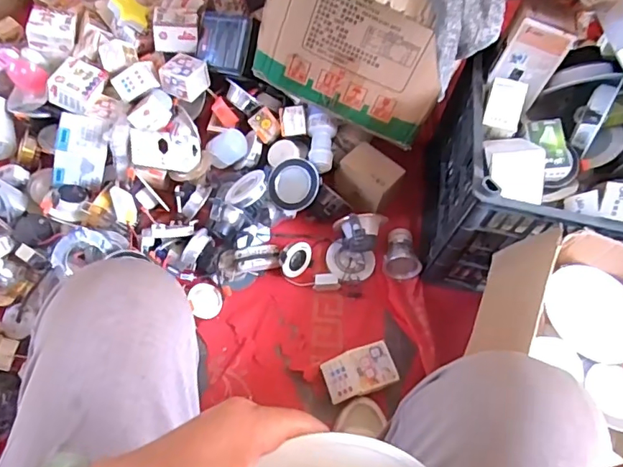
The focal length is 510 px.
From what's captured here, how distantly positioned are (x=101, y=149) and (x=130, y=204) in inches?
4.63

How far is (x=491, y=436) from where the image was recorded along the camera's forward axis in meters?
0.360

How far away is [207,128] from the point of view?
1004mm

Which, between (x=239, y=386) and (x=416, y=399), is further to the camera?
(x=239, y=386)

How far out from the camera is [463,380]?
0.413 meters

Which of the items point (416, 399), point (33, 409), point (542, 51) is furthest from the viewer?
point (542, 51)

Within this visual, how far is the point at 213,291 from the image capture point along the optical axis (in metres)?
0.875

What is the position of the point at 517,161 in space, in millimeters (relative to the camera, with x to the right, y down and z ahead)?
(284, -100, 711)

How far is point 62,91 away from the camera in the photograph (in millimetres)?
914

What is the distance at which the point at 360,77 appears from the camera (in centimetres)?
84.7

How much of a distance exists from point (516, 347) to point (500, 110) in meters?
0.364

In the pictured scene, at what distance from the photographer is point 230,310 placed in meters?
0.870

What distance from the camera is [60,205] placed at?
855 millimetres

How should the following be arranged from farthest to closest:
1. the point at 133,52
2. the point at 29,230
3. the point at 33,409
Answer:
the point at 133,52 > the point at 29,230 > the point at 33,409

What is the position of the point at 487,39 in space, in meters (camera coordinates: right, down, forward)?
(0.231, -0.256, 0.675)

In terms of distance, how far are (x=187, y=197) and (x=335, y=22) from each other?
385 millimetres

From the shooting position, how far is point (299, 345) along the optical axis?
2.816 ft

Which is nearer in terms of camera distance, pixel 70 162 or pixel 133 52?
pixel 70 162

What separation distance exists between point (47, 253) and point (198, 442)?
72.5 centimetres

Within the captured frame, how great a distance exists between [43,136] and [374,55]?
0.640 m

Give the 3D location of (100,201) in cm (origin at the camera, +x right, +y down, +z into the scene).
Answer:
(-36.4, -5.5, 86.3)

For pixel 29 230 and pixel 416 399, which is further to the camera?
pixel 29 230

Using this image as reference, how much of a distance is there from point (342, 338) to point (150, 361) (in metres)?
0.519
